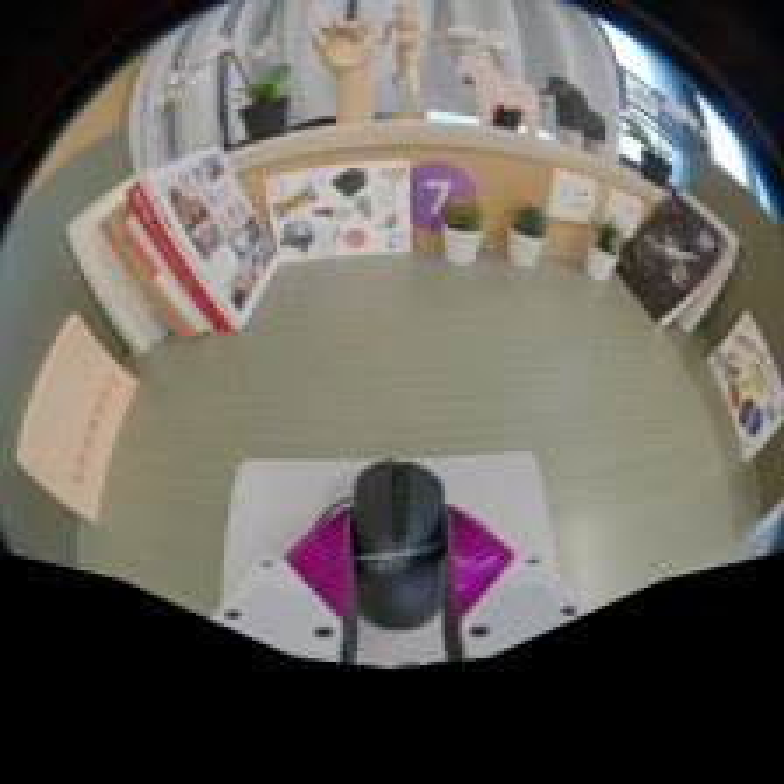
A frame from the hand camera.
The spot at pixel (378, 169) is 13.1 centimetres above the work surface.
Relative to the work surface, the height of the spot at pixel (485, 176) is 12.5 centimetres.
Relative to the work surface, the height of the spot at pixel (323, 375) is 0.0 centimetres.
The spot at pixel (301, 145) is 18.5 centimetres above the work surface.
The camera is 22.7 centimetres above the work surface.
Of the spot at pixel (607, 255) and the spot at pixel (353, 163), the spot at pixel (607, 255) is lower.
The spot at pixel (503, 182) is 11.9 centimetres above the work surface.
